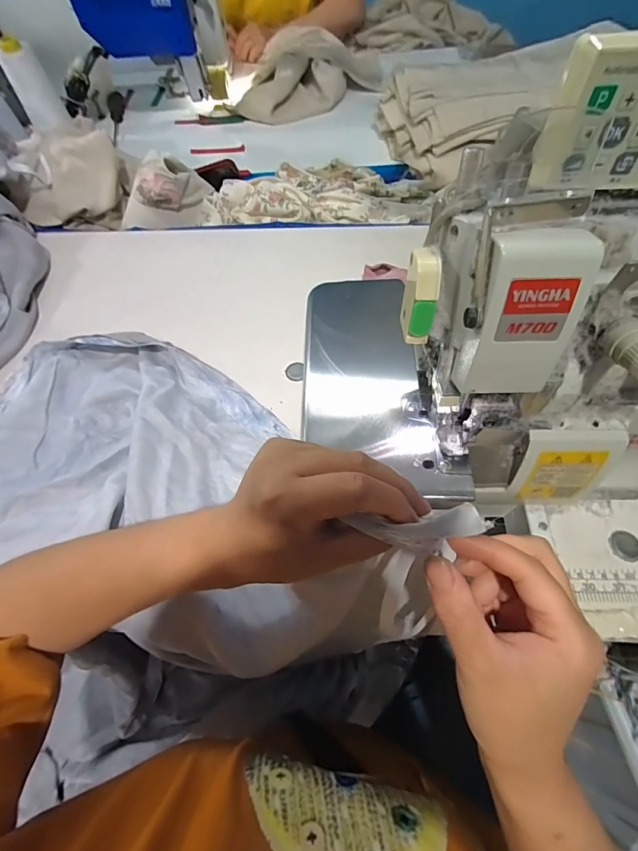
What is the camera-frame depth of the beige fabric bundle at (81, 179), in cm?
64.9
